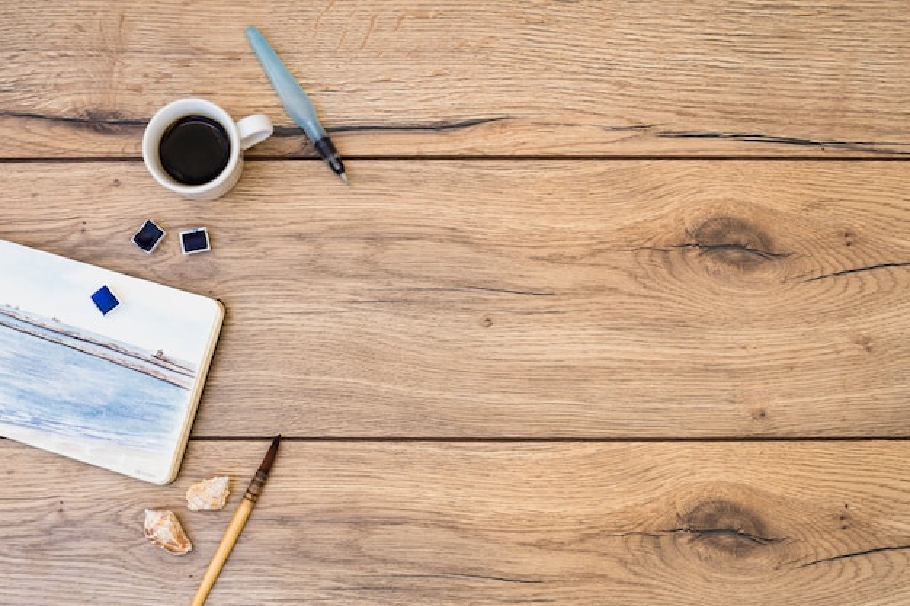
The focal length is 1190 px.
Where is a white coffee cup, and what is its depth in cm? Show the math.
Pixel: (199, 151)
Edge pixels: (143, 156), (271, 134)
Apparent size = √((271 − 143)² + (156 − 134)²) = 130 px
Physical size ≈ 8.7 cm
Depth = focal length × physical size ÷ apparent size = 1190 × 8.7 ÷ 130 = 79.6 cm
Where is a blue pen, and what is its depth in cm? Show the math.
Pixel: (295, 102)
Edge pixels: (249, 26), (349, 183)
Apparent size = √((349 − 249)² + (183 − 26)²) = 186 px
Physical size ≈ 12.9 cm
Depth = focal length × physical size ÷ apparent size = 1190 × 12.9 ÷ 186 = 82.5 cm
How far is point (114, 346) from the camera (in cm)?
80.9
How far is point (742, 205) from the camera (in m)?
0.837
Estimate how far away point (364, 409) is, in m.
0.814
